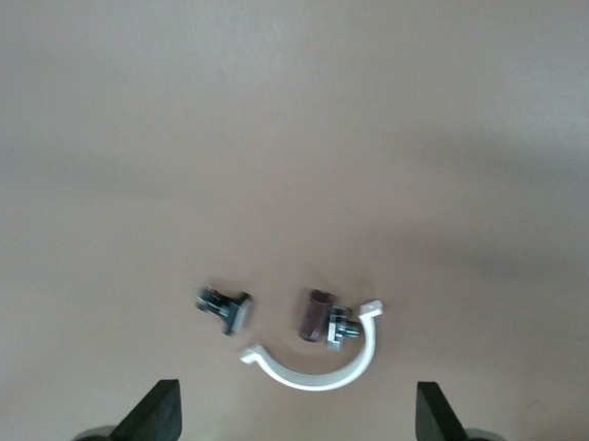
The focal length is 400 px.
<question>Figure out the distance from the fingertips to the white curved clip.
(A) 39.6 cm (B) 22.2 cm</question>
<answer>(A)</answer>
